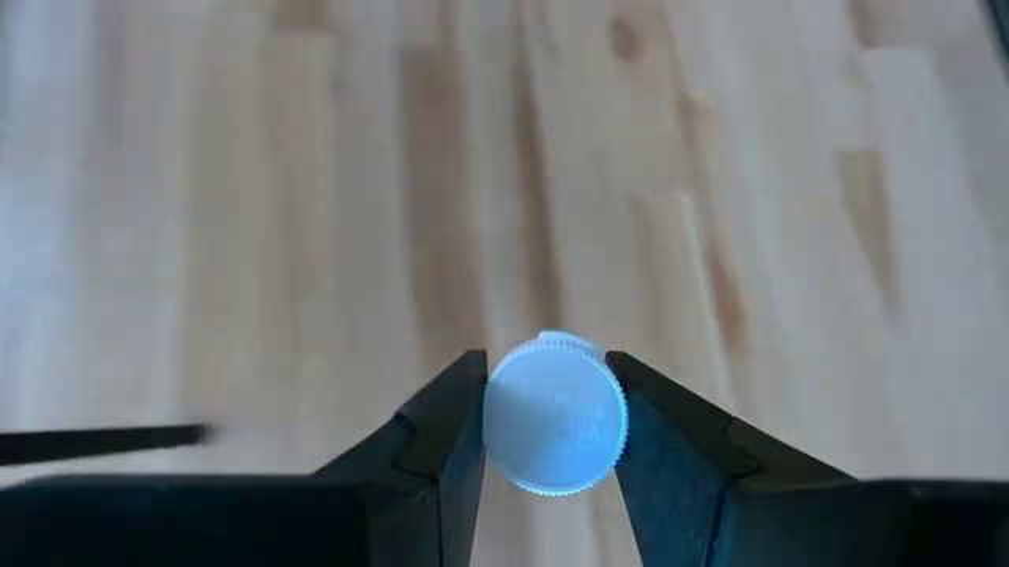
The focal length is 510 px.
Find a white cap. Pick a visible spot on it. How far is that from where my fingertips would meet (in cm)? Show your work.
Where the fingertips would meet: at (555, 377), depth ~ 11.0 cm
White cap: at (555, 403), depth ~ 8.7 cm
Ahead = object depth - fingertip depth = 8.7 - 11.0 = -2.3 cm
Right of the fingertips ~ -0.2 cm
Down from the fingertips ~ 0.1 cm
Distance = sqrt(ahead**2 + right**2 + down**2) = sqrt((-2.3)**2 + (-0.2)**2 + 0.1**2) = 2.3 cm
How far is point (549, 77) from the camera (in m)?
0.331
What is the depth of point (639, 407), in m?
0.084
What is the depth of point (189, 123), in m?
0.320
